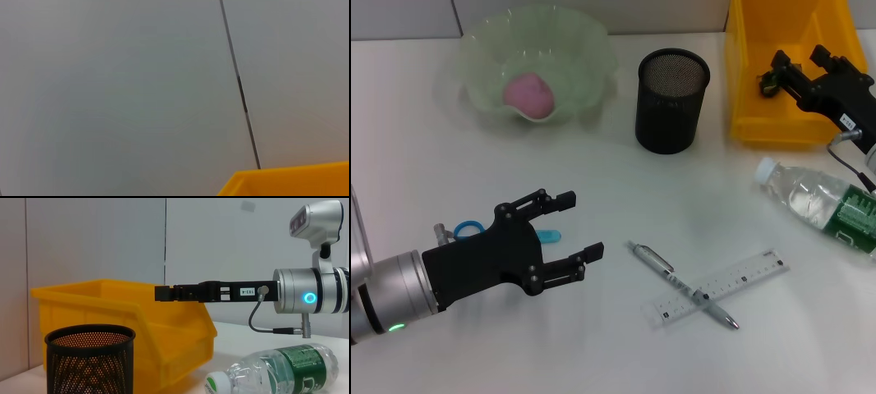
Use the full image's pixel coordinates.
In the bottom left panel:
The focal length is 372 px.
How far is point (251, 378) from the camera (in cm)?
43.2
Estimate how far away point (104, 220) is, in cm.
67.7
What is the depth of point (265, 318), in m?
0.826
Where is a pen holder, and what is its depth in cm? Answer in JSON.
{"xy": [90, 370], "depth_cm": 32.3}
